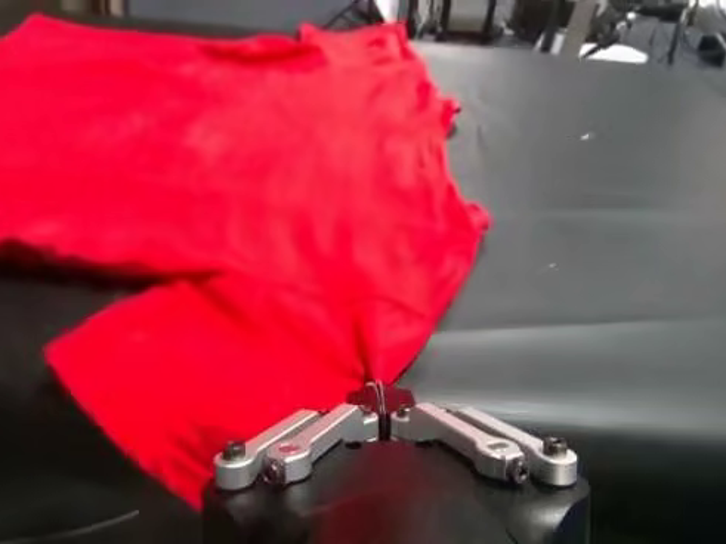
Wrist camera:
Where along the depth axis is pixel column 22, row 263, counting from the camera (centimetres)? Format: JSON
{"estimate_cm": 29.3}

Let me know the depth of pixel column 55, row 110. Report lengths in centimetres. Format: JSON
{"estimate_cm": 41.4}

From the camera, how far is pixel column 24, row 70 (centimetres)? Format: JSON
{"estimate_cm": 46.2}

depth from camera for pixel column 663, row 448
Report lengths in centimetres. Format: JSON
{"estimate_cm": 24.8}

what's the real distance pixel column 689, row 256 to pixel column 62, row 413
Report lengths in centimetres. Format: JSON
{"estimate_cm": 41.6}

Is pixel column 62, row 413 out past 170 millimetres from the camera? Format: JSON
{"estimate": true}

